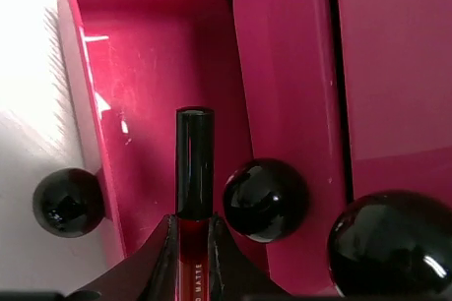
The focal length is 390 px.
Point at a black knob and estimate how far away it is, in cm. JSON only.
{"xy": [266, 195], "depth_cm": 13.2}
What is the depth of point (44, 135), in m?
0.189
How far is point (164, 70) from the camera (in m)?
0.198
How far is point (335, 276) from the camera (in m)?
0.090
